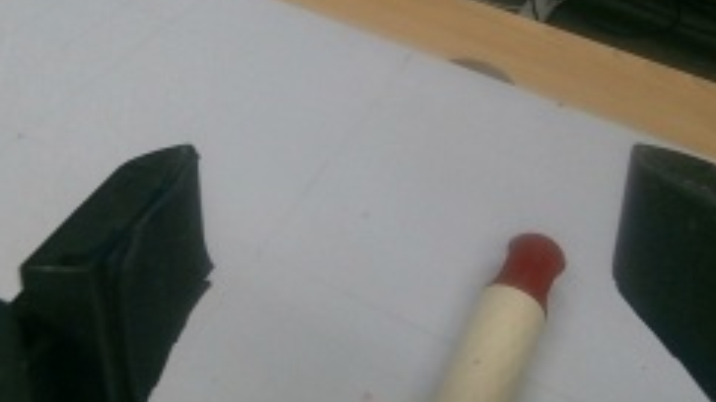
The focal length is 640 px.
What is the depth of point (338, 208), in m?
0.26
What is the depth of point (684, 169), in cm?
9.4
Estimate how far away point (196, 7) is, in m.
0.35
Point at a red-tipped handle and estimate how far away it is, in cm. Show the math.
Position in the image: (534, 267)
Edges: (508, 256), (554, 276)
Apparent span = √((554 − 508)² + (276 − 256)²) = 50 px
True span ≈ 1.7 cm
Depth = focal length × true span ÷ apparent span = 640 × 1.7 ÷ 50 = 21.8 cm
